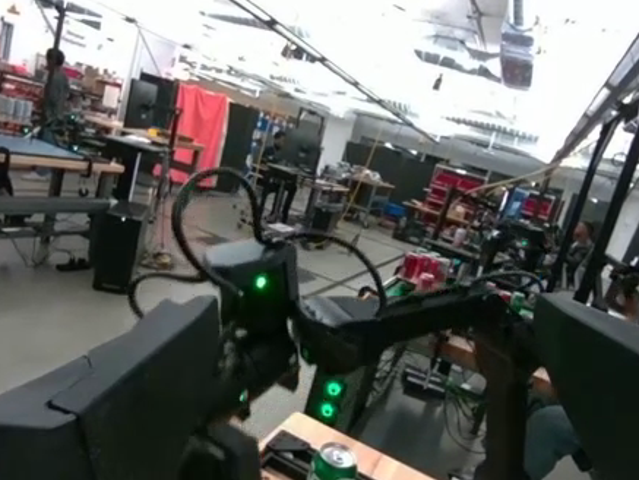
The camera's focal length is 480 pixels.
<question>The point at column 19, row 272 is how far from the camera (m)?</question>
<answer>3.369 m</answer>
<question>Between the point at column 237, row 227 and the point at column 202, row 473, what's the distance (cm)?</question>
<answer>548.7 cm</answer>
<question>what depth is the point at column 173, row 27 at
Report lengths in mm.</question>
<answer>5243 mm</answer>
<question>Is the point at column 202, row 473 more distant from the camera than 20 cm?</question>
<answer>yes</answer>
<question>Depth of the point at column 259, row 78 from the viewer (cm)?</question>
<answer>546.7 cm</answer>
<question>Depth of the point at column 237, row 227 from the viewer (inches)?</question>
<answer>225.0 in</answer>
